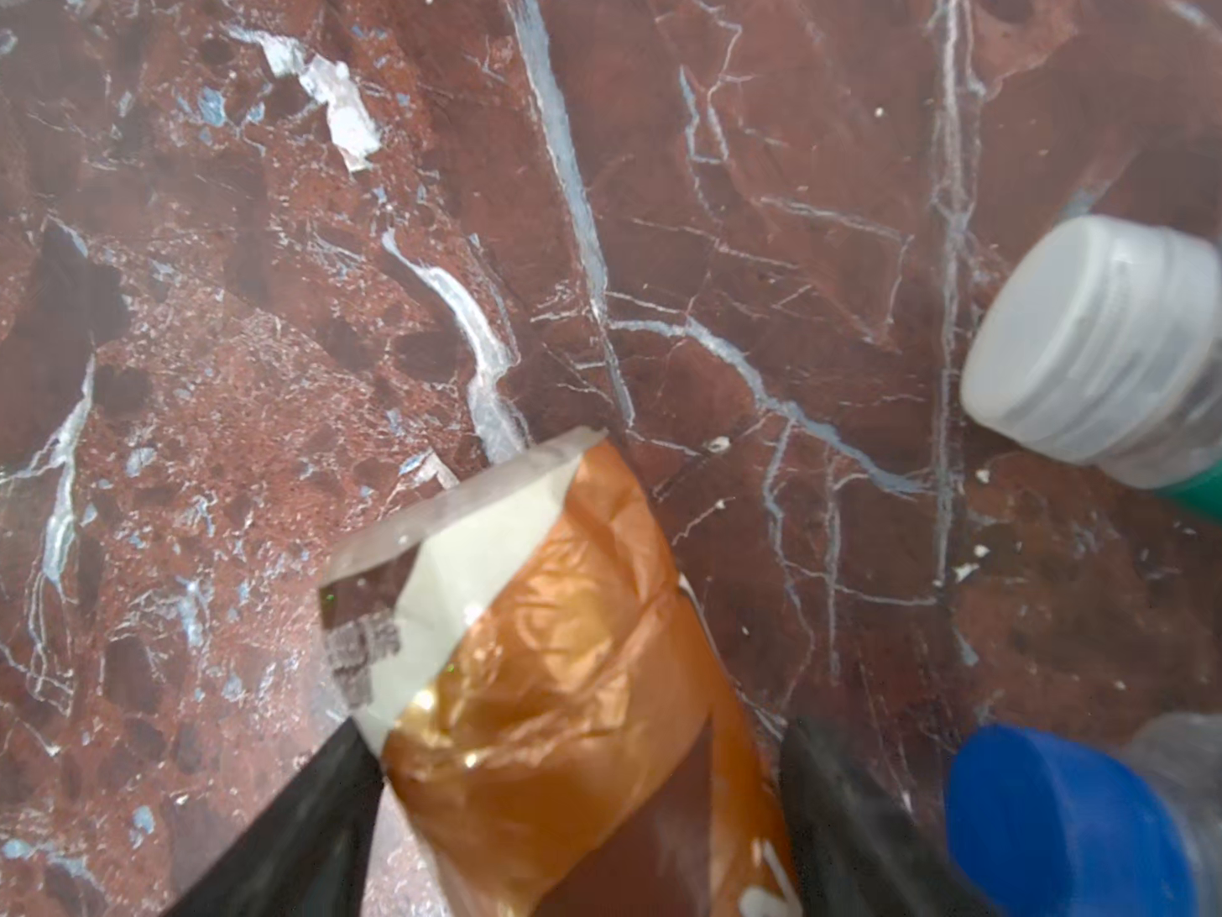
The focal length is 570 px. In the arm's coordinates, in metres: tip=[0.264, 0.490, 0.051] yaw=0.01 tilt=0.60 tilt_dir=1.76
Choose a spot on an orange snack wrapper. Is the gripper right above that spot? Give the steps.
Orange snack wrapper: at (556, 676)
Where the gripper would land: (569, 741)
Gap right in the image ~ 0.002 m
Gap up in the image ~ 0.018 m
Image right, in the arm's axes = (cos(yaw), sin(yaw)) = (cos(0.01), sin(0.01)) = (1.000, 0.010)
Image up, in the arm's axes = (-sin(yaw), cos(yaw)) = (-0.010, 1.000)
Move = gap right * image right + gap up * image up = 0.002 * (1.000, 0.010) + 0.018 * (-0.010, 1.000) = (0.002, 0.018) m
Goal = tip + move = (0.264, 0.490) + (0.002, 0.018) = (0.266, 0.508) m
Distance to move = sqrt(0.002**2 + 0.018**2) = 0.018 m
Lined up (within 0.02 m)? 0.018 < 0.02, so yes
